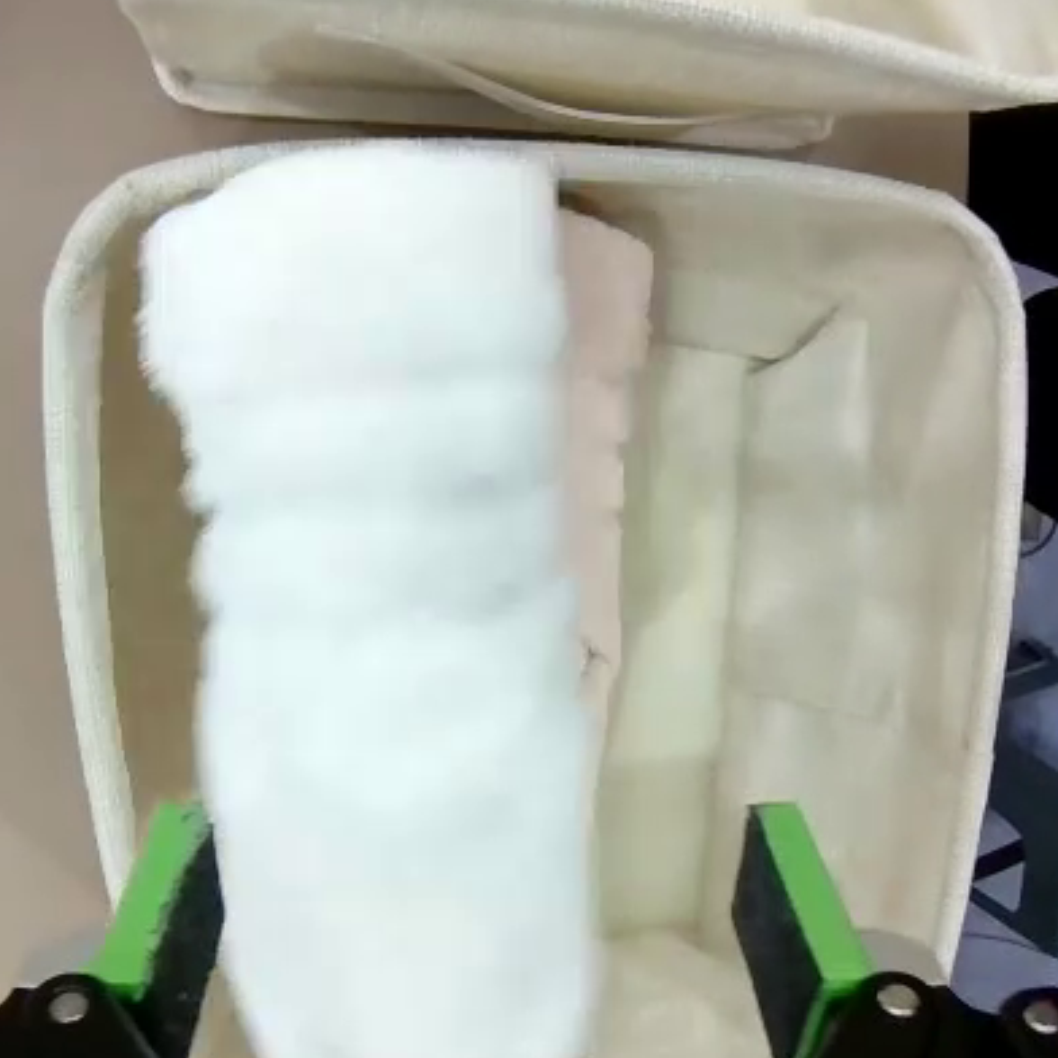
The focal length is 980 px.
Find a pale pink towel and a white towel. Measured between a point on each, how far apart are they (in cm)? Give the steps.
Pale pink towel: at (608, 309), depth ≈ 22.5 cm
White towel: at (390, 689), depth ≈ 17.1 cm
Difference across the image ≈ 9.5 cm
Depth difference = 22.5 − 17.1 = 5.4 cm
Total distance = √(difference across the image² + depth difference²) = √(9.5² + 5.4²) = 10.9 cm
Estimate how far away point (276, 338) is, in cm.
15.2
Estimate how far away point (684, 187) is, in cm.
19.1
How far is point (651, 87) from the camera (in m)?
0.208
